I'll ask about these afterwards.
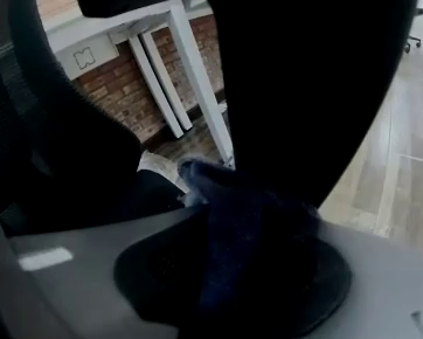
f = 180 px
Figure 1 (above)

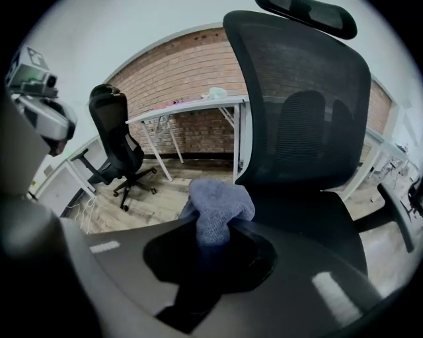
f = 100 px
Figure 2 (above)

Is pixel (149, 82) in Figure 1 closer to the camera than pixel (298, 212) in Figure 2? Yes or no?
no

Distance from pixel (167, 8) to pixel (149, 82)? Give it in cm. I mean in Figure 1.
56.8 centimeters

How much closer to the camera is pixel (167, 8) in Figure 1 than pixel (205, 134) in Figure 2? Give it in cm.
75.4 centimeters

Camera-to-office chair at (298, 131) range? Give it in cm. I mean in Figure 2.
18.9 centimeters

